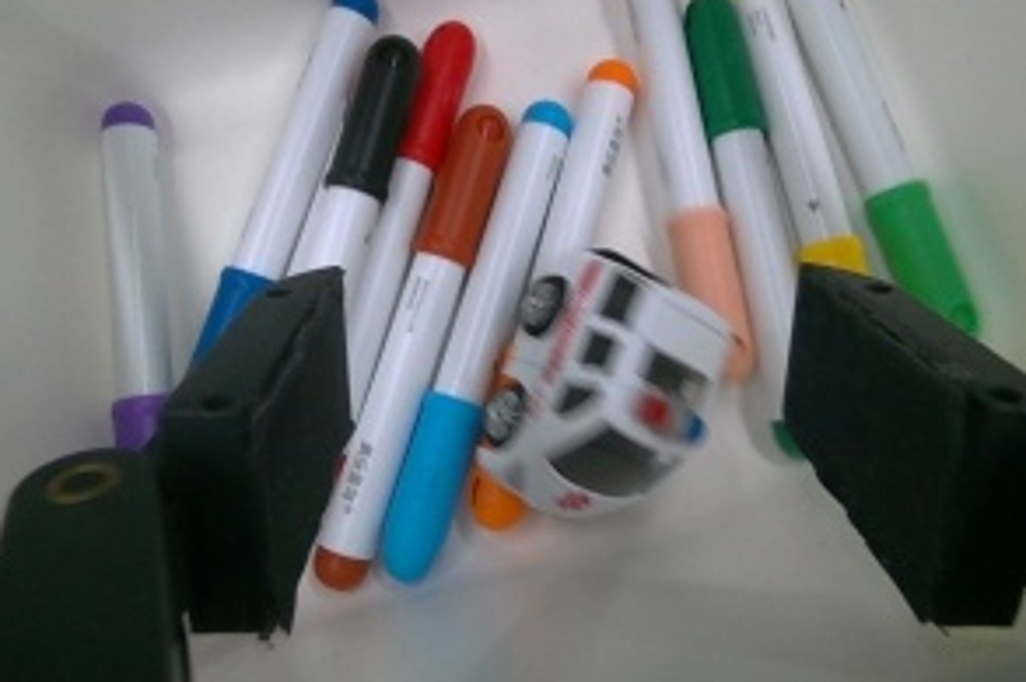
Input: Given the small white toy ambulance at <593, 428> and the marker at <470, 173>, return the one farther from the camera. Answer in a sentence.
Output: Comparing the small white toy ambulance at <593, 428> with the marker at <470, 173>, the object at greater depth is the marker.
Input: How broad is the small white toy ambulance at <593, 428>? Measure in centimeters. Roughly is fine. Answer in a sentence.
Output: The small white toy ambulance at <593, 428> measures 5 cm across.
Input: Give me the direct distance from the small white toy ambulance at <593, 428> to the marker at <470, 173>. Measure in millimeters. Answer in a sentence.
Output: The straight-line distance between the small white toy ambulance at <593, 428> and the marker at <470, 173> is 77 mm.
